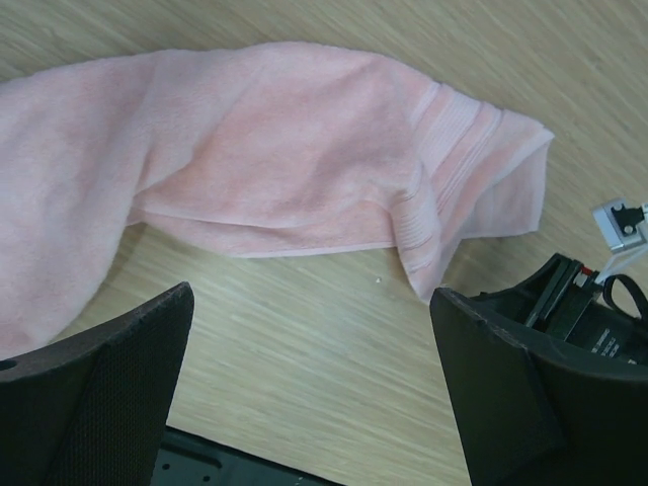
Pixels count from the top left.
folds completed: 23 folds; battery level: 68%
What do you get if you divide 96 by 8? It's 12
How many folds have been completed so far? 23 folds
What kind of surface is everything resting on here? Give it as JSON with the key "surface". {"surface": "light wood-grain tabletop"}
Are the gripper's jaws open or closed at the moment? The gripper is open, with a wide gap between its two black jaws.
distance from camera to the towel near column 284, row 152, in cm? 35.2 centimeters
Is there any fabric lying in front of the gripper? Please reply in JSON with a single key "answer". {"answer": "yes"}
